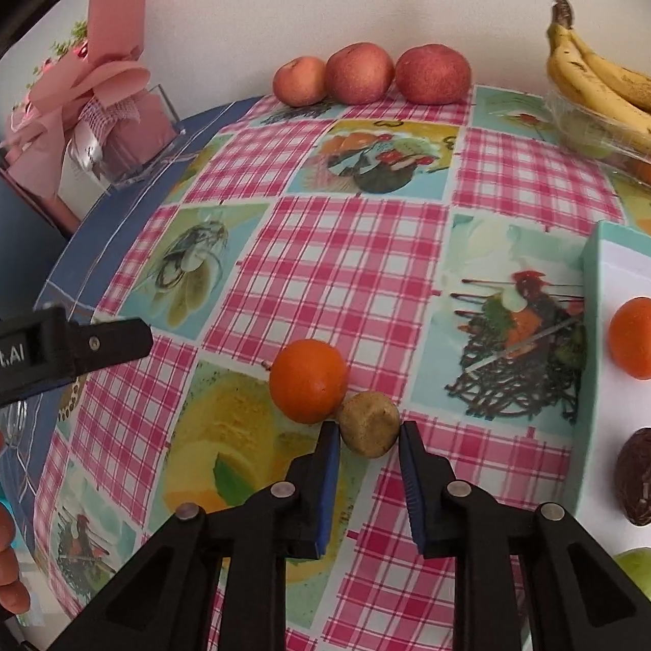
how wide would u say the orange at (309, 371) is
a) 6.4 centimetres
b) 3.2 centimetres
b
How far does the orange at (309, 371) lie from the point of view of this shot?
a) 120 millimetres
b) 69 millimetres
a
